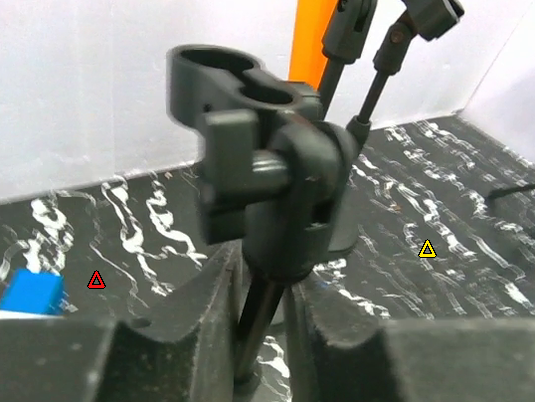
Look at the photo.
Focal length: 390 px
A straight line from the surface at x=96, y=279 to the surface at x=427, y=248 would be three hundred eighty-nine millimetres long.
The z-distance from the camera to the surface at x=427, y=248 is four hundred ninety-seven millimetres.
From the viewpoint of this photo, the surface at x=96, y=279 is three hundred fifty millimetres away.
